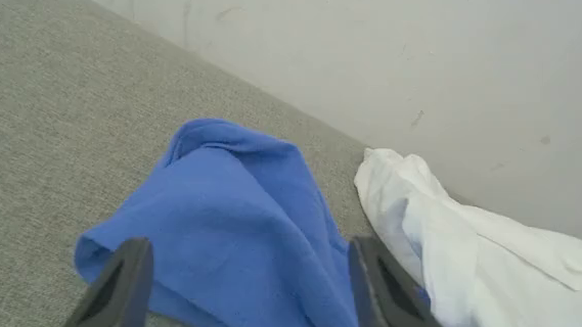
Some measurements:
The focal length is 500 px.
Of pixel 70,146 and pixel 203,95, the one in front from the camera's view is pixel 70,146.
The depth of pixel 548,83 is 0.50 metres.
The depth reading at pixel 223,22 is 0.52 metres.
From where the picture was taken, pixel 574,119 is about 0.52 metres away.
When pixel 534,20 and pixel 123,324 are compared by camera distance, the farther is pixel 534,20.
